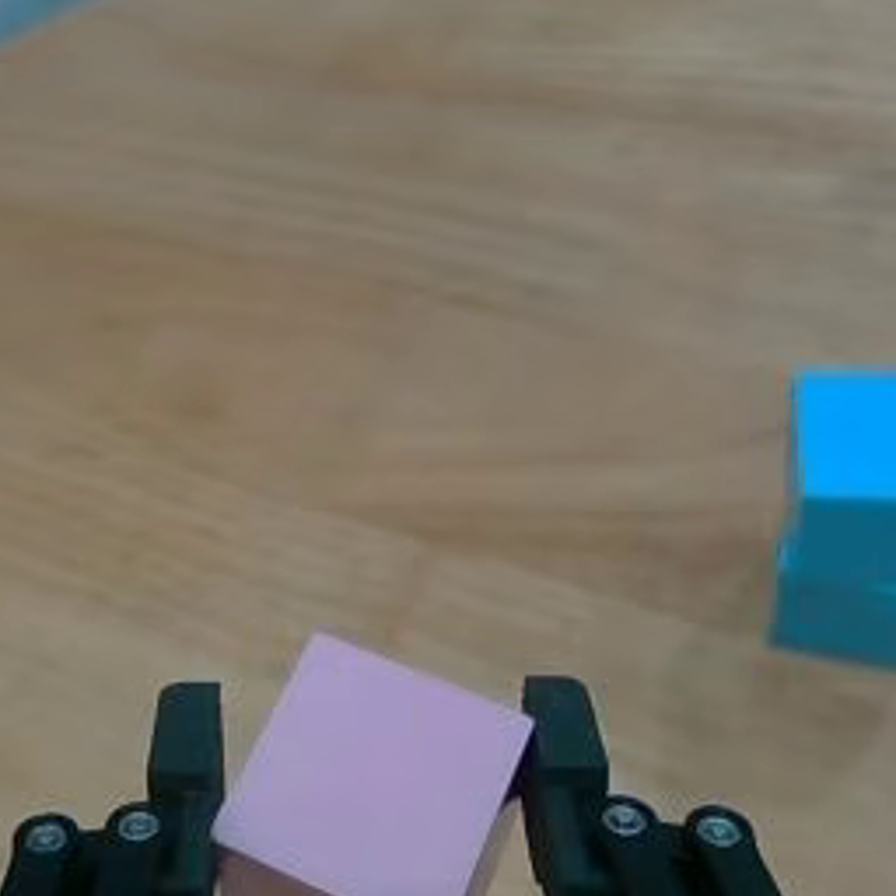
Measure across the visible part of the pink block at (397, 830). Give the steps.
Real span ≈ 3.1 cm
Endpoints: (243, 767), (489, 868)
Span in pixels = √((489 − 243)² + (868 − 767)²) = 266 px
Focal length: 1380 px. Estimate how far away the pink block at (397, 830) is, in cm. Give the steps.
Distance from the camera = focal length × real span / span in pixels = 1380 × 3.1 / 266 = 16.1 cm
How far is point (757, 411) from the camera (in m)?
0.338
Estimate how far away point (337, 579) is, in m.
0.331
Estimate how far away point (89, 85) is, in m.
0.490
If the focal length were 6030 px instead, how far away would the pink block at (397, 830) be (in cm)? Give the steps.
Distance from the camera = focal length × real span / span in pixels = 6030 × 3.1 / 266 = 70.3 cm
